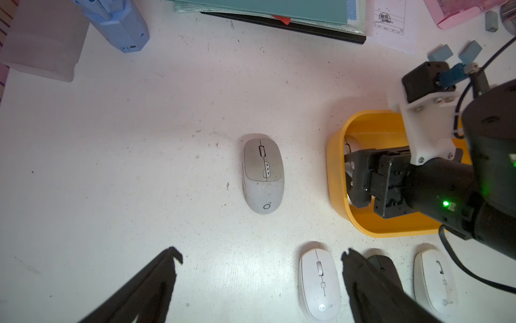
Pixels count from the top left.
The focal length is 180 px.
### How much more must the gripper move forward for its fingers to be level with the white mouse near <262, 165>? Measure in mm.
166 millimeters

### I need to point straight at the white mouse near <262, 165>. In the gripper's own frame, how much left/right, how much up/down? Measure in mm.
right 6 millimeters, then down 37 millimeters

